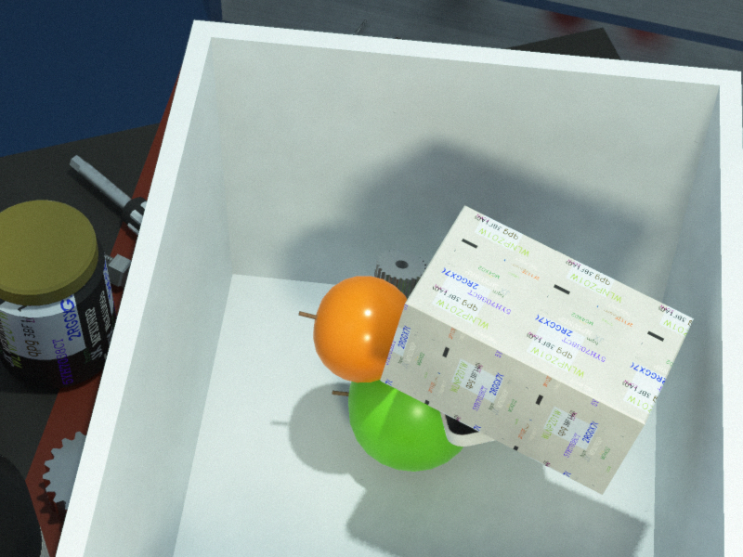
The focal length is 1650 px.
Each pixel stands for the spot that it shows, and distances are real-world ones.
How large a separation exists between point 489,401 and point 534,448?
0.037 m

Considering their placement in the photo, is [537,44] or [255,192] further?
[537,44]

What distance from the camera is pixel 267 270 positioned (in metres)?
1.069

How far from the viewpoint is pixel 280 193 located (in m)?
1.004

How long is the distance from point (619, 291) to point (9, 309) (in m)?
0.359

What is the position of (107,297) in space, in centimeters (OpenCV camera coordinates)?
(-16.0, 1.1, 99.5)

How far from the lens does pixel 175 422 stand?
3.008ft

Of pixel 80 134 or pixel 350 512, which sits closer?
pixel 350 512

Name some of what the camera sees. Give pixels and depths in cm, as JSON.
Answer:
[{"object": "jar", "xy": [53, 295], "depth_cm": 94.9}]

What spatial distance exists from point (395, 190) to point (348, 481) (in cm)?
17.6

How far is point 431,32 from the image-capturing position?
2205 mm

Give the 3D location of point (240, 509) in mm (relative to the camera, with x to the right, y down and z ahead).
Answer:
(-78, 136, 973)

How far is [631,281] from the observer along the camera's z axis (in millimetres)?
1033

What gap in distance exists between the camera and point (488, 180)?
0.971 meters

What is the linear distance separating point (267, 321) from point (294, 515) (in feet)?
0.463

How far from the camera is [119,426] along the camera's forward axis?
76.3 centimetres

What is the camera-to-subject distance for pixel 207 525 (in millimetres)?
966
